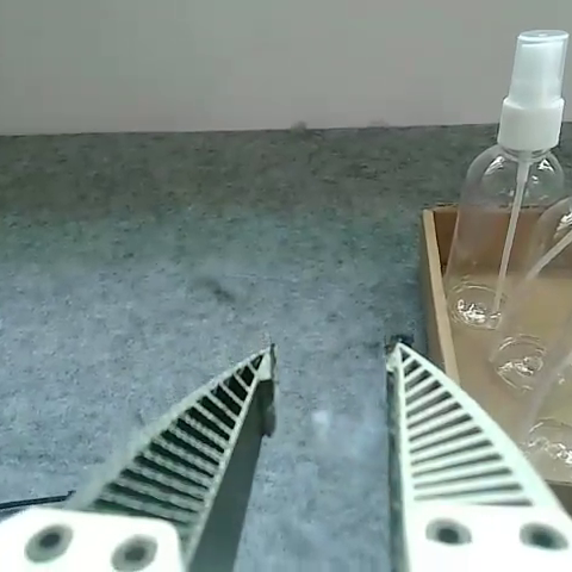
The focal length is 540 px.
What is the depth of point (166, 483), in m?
0.091
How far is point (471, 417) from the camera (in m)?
0.100
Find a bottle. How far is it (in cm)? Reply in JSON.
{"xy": [517, 173], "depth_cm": 21.9}
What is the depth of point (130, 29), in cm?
39.6
